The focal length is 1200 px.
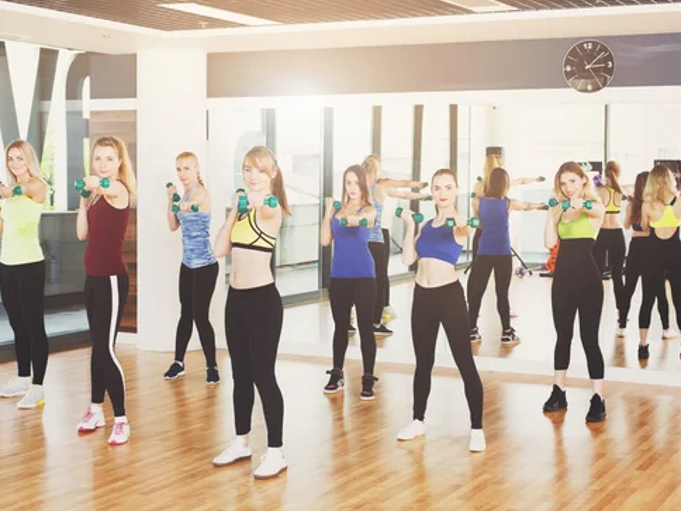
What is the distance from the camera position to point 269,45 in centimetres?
925

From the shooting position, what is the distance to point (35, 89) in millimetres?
9439

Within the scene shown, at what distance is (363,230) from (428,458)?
1.79m

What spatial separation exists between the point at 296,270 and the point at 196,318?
214 centimetres

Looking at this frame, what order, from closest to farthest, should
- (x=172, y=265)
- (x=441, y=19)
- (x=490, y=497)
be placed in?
(x=490, y=497) < (x=441, y=19) < (x=172, y=265)

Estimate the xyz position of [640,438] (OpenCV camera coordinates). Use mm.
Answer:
(1641, 999, 6604)

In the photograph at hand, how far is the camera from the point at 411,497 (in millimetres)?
5382

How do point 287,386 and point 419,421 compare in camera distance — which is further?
point 287,386

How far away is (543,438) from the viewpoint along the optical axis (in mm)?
6584

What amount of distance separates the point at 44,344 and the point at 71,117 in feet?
10.0

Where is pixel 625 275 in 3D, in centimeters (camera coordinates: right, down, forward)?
(213, 15, 904)

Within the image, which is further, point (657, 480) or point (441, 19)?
point (441, 19)

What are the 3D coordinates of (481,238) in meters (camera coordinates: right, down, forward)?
(1.09, -0.13, 9.29)

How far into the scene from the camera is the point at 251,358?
5651 mm

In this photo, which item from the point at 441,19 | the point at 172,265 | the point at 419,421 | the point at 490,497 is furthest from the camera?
the point at 172,265

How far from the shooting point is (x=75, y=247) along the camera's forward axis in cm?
987

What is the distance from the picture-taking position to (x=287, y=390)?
8.01m

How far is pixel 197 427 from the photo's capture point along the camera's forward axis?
6810 mm

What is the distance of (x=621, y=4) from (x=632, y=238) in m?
2.03

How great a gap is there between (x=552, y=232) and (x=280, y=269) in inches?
142

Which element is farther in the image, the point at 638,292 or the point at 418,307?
the point at 638,292

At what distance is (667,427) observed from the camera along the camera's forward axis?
6917 millimetres

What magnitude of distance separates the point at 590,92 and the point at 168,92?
327 cm
